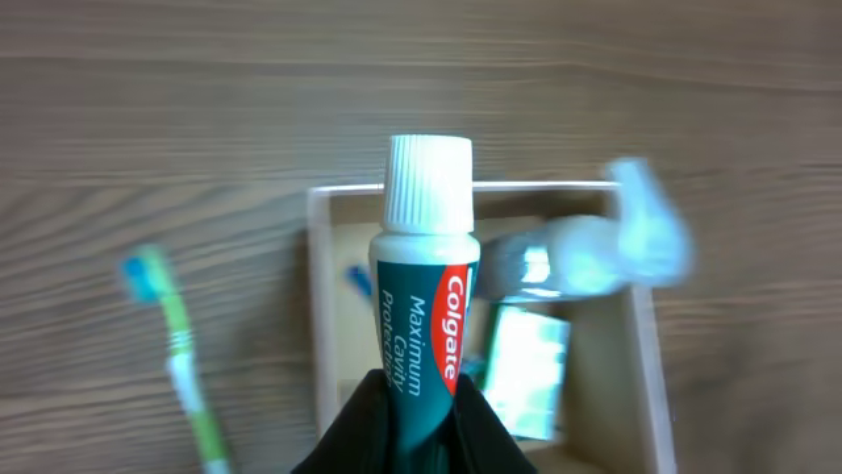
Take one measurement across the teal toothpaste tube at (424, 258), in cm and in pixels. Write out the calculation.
True size: about 5.7 cm
Opposite edges: (424, 136), (424, 444)
Size in pixels = 444 - 136 = 308 px
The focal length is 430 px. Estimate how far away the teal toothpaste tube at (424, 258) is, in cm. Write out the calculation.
Distance from the camera = focal length * true size / size in pixels = 430 * 5.7 / 308 = 8.0 cm
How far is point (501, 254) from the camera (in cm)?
23.6
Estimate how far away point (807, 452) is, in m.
0.399
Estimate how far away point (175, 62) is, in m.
0.294
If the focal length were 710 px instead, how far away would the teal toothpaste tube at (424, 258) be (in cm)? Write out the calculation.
Distance from the camera = focal length * true size / size in pixels = 710 * 5.7 / 308 = 13.1 cm
